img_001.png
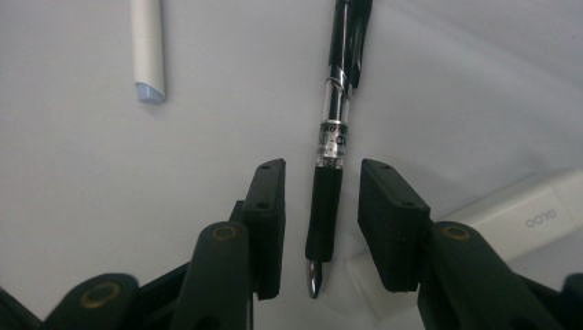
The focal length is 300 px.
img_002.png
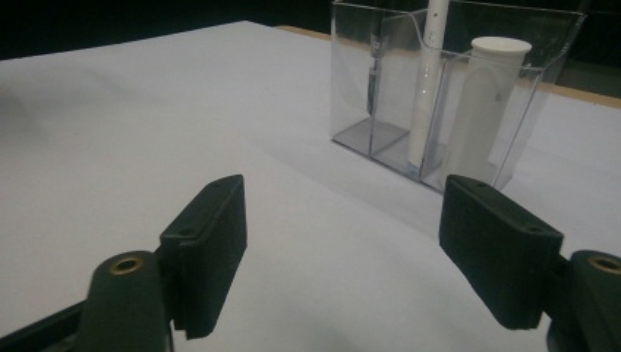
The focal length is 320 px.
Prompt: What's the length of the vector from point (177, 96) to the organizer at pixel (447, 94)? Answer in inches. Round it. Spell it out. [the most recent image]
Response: Eleven inches.

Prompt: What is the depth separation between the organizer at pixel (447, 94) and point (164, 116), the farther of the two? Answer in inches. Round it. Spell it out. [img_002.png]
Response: Five inches.

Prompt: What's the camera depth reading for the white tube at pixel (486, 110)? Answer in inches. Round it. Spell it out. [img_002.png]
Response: Six inches.

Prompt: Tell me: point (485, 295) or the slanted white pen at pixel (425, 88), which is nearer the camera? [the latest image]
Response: Point (485, 295).

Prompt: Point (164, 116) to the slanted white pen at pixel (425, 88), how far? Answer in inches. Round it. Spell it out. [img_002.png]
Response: Nine inches.

